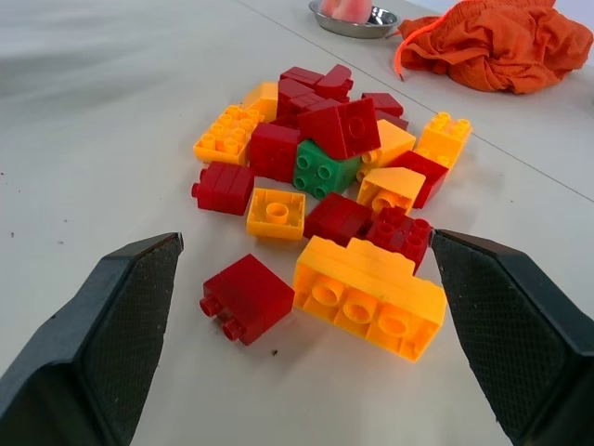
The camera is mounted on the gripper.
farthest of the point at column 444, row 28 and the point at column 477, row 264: The point at column 444, row 28
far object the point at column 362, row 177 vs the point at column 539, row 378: The point at column 362, row 177
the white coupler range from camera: White coupler not found
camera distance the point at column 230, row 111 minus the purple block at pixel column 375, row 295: Purple block not found
